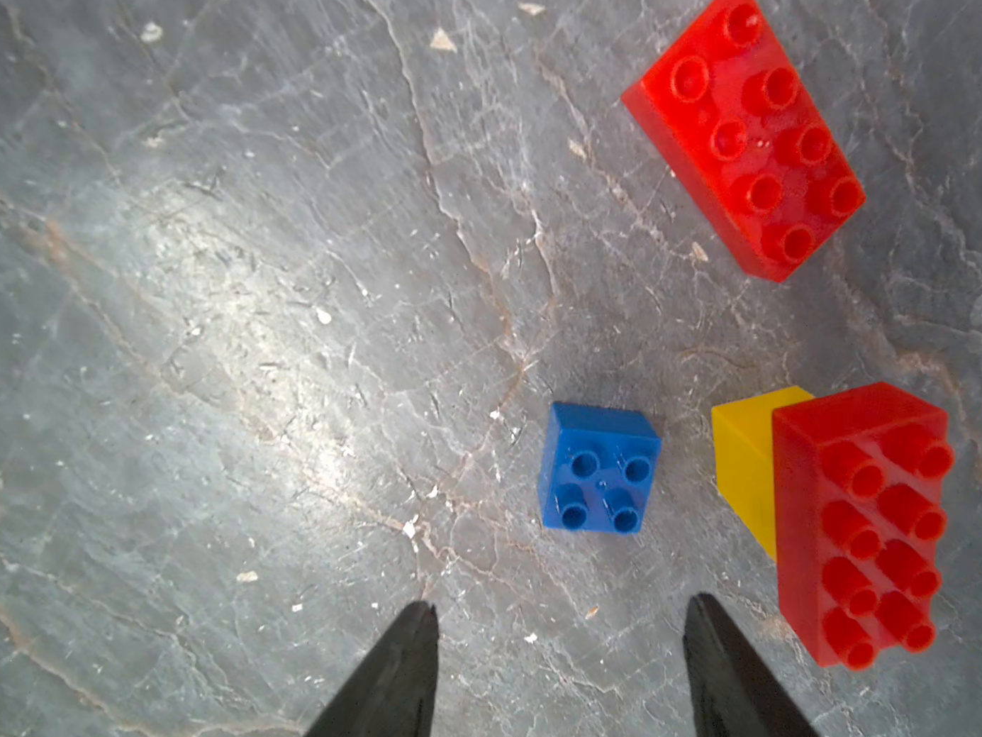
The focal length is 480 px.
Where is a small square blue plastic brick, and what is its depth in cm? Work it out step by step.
Position in the image: (600, 453)
Endpoints: (542, 463), (653, 477)
Apparent span = √((653 - 542)² + (477 - 463)²) = 112 px
Real span ≈ 3.3 cm
Distance = focal length × real span / apparent span = 480 × 3.3 / 112 = 14.1 cm
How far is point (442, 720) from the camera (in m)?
0.189
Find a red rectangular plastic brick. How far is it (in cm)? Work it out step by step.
Position in the image: (723, 108)
Endpoints: (680, 37), (825, 240)
Apparent span = √((825 - 680)² + (240 - 37)²) = 249 px
Real span ≈ 6.3 cm
Distance = focal length × real span / apparent span = 480 × 6.3 / 249 = 12.1 cm
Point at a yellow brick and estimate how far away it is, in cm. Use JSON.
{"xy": [742, 421], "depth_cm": 15.0}
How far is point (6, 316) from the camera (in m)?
0.126
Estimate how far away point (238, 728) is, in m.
0.176
